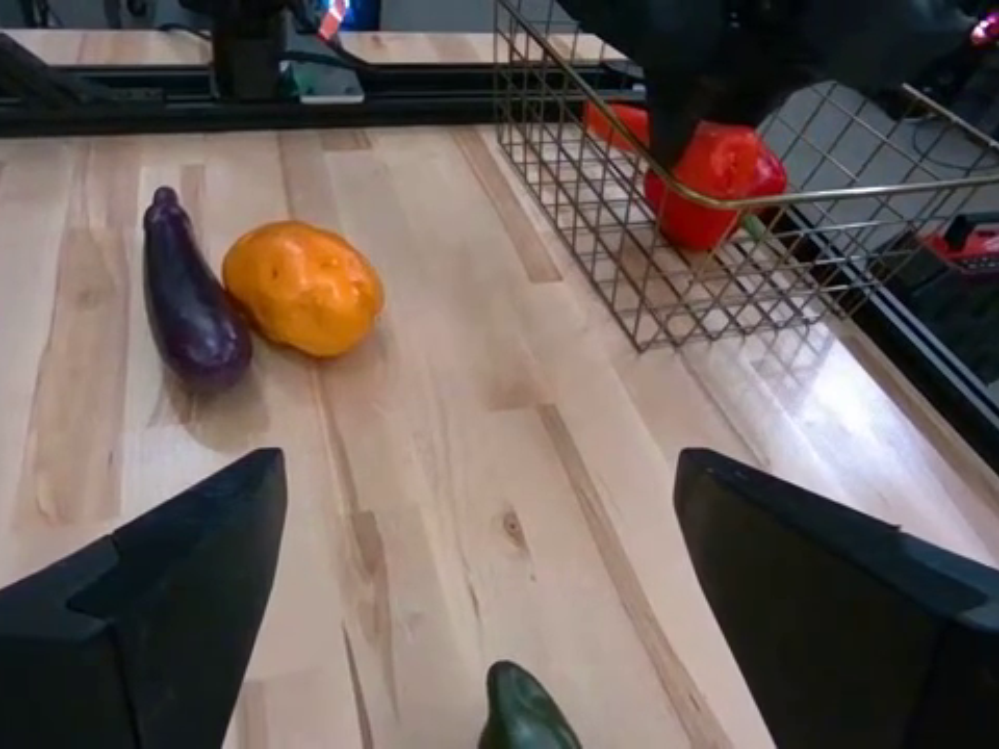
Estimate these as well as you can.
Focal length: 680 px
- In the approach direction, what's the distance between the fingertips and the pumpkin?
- About 235 millimetres along the axis.
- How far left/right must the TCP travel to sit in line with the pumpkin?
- Just about 77 millimetres to the left.
